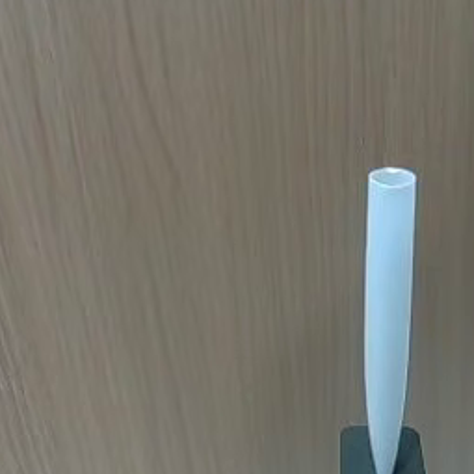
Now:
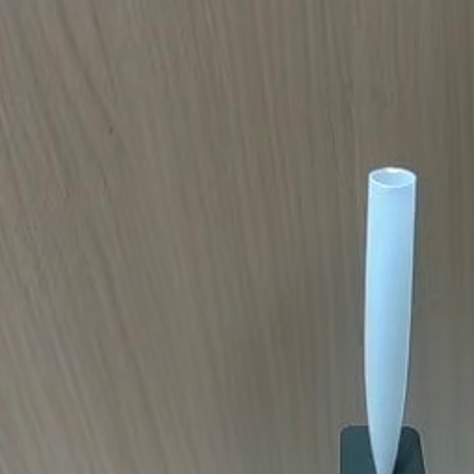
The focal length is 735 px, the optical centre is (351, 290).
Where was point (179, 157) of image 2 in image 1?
[228, 193]
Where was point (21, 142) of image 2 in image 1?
[92, 174]
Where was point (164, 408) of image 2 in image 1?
[196, 423]
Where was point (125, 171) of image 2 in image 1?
[179, 205]
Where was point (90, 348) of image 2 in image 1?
[135, 364]
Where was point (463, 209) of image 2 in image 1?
out of view
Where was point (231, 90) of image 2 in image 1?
[278, 136]
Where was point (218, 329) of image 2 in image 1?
[250, 353]
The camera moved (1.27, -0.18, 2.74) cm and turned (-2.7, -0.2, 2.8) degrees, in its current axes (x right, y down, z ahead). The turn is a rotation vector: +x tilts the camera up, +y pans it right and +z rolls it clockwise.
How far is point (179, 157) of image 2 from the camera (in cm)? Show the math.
Same point in image 1: (228, 193)
Lens distortion: small
Corrected for the turn = (228, 193) rotated by (2.7, 0.2, -2.8) degrees = (224, 164)
Parallax in x = 224 - 179 = 45 px
Pixels from centre = 224 - 351 = -127 px
Depth = (focal length * move right - pixels from centre * move ahead) / parallax = (735 * 1.27 - (-127) * 2.74) / 45 = (933.45 - (-347.98)) / 45 = 1281.43 / 45 = 28.5 cm
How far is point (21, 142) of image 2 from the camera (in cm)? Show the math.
Same point in image 1: (92, 174)
Lens distortion: small
Corrected for the turn = (92, 174) rotated by (2.7, 0.2, -2.8) degrees = (87, 151)
Parallax in x = 87 - 21 = 66 px
Pixels from centre = 87 - 351 = -264 px
Depth = (focal length * move right - pixels from centre * move ahead) / parallax = (735 * 1.27 - (-264) * 2.74) / 66 = (933.45 - (-723.36)) / 66 = 1656.81 / 66 = 25.1 cm
